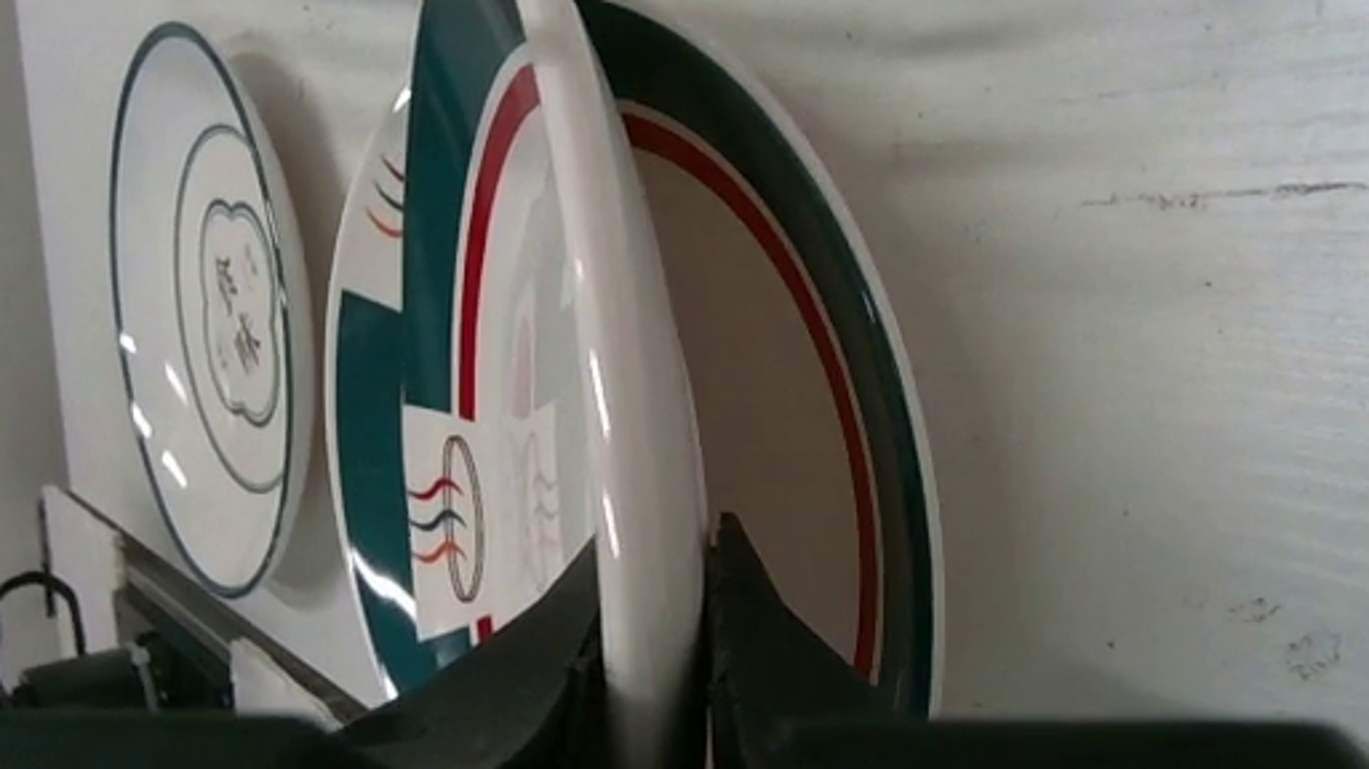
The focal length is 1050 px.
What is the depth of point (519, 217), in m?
0.210
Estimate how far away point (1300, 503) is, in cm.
12.3
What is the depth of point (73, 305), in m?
0.629
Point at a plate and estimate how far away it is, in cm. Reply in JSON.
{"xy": [206, 268], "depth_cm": 41.4}
